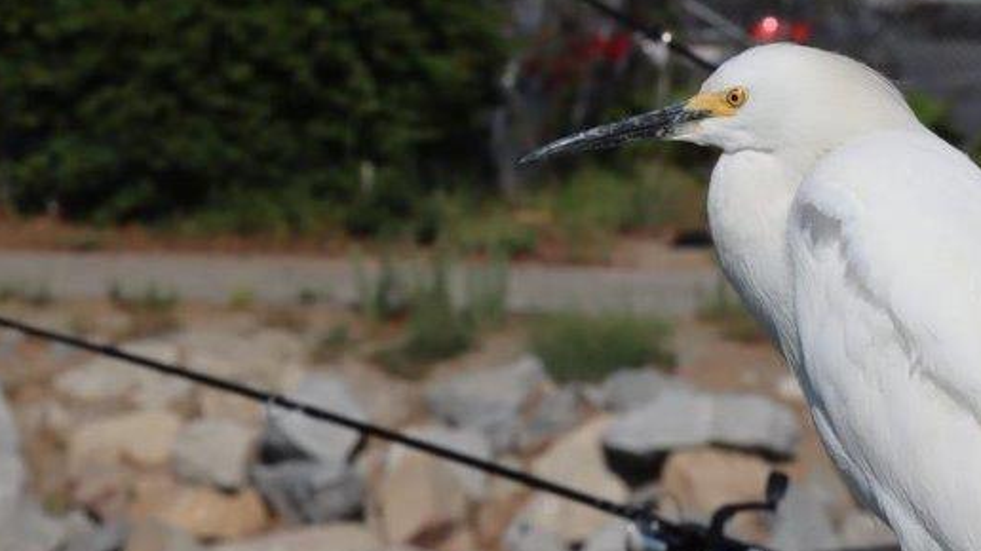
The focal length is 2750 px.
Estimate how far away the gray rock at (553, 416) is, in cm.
1188.3
